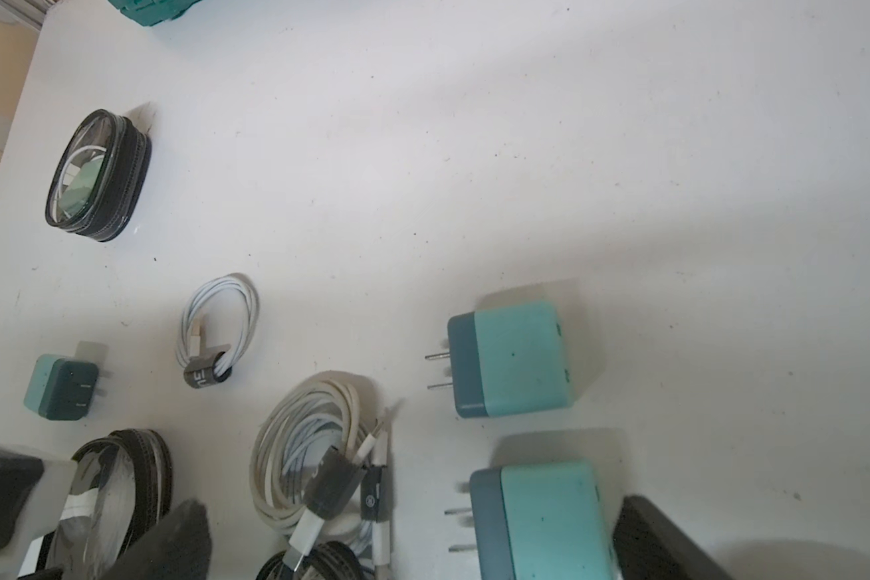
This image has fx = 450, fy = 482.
Estimate the left/right move needed to align the gripper with the teal adapter seen at x=540, y=531. (in cm) No need to be exact. Spell it out.
Answer:
right: five centimetres
what's the forward distance to the smaller coil seen at x=217, y=325 from the fingertips along the gripper's pointing direction
(in cm) No need to be exact. Spell it out.
Answer:
twenty centimetres
How much left-right adjustment before the fingers are lined up with the smaller coil seen at x=217, y=325 (cm)? No need to be exact. Spell it out.
Answer:
left: thirteen centimetres
In the image seen by the wrist camera, must the arm shift upward or downward to aim at the teal adapter seen at x=540, y=531?
Answer:
down
Tell me how far into the scene the teal adapter seen at x=540, y=531 sits, measured from the camera. (in cm) No need to be exact. Spell it out.
Answer:
sixteen centimetres
